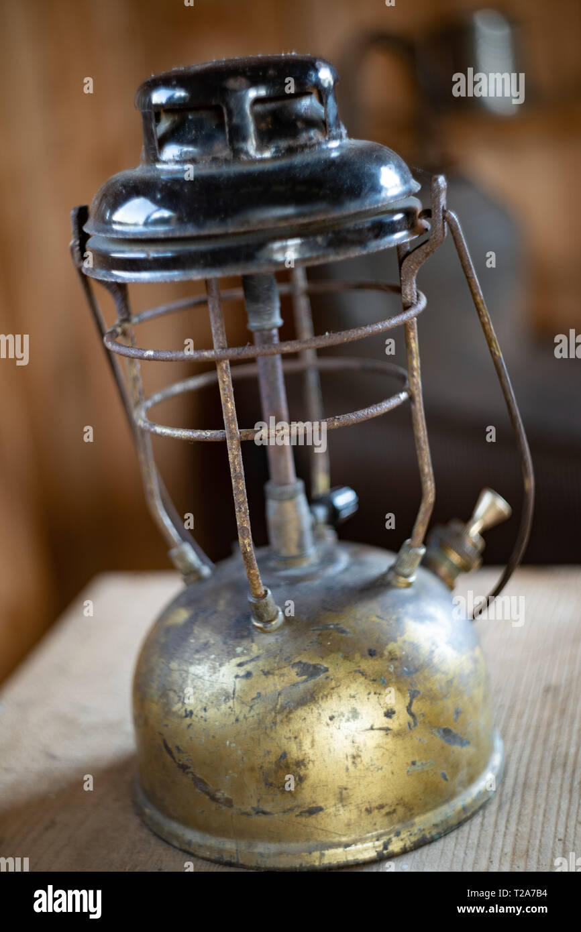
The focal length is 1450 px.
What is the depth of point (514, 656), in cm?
77.7
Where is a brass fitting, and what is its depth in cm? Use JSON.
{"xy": [464, 539], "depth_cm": 69.9}
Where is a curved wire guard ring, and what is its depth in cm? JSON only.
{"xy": [266, 348], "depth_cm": 57.1}
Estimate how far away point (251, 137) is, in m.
0.568
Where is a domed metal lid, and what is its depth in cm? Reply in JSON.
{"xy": [247, 178], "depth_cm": 55.1}
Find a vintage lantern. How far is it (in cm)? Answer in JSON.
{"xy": [307, 614], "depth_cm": 62.4}
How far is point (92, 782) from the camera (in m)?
0.699
